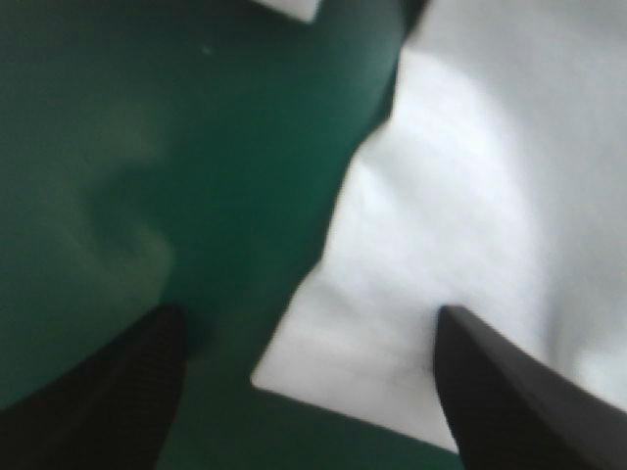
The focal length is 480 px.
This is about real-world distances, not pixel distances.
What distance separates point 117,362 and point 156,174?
41 millimetres

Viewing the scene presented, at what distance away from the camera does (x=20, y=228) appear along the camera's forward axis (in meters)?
0.113

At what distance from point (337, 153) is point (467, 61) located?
32mm

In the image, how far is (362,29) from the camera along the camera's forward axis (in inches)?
3.80

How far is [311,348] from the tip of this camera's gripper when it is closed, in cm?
0.4

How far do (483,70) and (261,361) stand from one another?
8.7 centimetres

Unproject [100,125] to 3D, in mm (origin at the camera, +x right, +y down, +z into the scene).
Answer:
(-45, -18, 104)

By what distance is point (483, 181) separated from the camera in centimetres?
10.7

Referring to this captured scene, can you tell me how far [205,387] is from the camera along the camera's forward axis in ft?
0.421

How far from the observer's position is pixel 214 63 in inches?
3.91

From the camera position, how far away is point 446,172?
0.106m

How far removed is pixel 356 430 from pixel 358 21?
0.104m

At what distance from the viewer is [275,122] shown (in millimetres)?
103

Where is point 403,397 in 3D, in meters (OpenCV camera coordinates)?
(0.025, 0.049, 0.129)

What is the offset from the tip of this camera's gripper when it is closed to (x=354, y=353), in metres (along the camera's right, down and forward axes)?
(0.010, 0.005, 0.003)

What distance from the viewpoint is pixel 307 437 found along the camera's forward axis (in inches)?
5.25

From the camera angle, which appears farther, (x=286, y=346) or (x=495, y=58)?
(x=286, y=346)

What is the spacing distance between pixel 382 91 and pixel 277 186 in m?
0.031

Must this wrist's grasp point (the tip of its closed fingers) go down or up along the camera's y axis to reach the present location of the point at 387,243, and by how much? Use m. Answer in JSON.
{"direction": "up", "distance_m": 0.024}

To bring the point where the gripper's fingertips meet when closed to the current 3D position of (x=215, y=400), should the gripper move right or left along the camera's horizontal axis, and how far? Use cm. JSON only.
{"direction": "left", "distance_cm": 2.7}

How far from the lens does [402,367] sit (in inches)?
4.94

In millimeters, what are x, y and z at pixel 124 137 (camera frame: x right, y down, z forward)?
(-40, -16, 105)

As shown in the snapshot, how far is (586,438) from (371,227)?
58 mm
